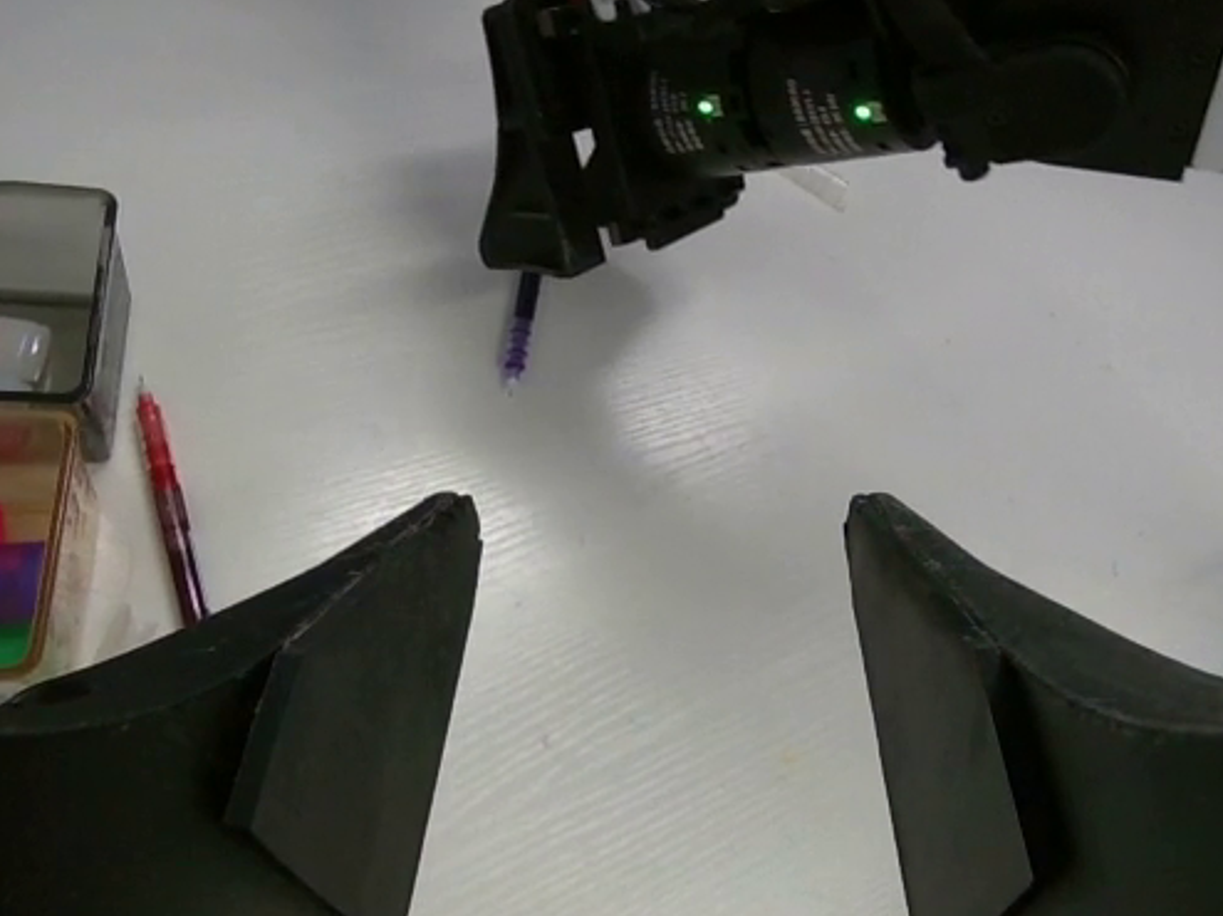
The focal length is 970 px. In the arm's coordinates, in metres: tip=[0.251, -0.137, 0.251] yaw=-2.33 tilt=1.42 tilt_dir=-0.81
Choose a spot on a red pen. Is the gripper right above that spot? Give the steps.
Red pen: pixel (154, 434)
Where the gripper would land: (463, 764)
Gap right in the picture ≈ -0.127 m
Gap up in the picture ≈ 0.106 m
Picture right, in the arm's axes = (cos(yaw), sin(yaw)) = (cos(-2.33), sin(-2.33)) = (-0.688, -0.725)
Picture up, in the arm's axes = (-sin(yaw), cos(yaw)) = (0.725, -0.688)
Move = gap right × picture right + gap up × picture up = -0.127 × (-0.688, -0.725) + 0.106 × (0.725, -0.688) = (0.164, 0.019) m
Goal = tip + move = (0.251, -0.137) + (0.164, 0.019) = (0.415, -0.118) m
Length of the move = √(0.164² + 0.019²) = 0.165 m
Lined up (within 0.02 m)? 0.165 ≥ 0.02, so no
